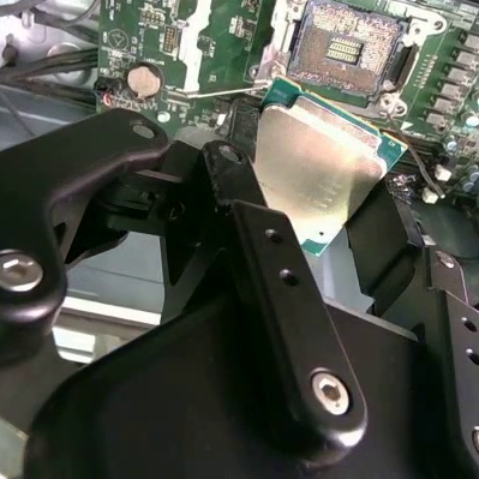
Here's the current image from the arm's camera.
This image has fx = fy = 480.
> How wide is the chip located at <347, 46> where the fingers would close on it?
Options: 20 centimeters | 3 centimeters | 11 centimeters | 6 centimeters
6 centimeters
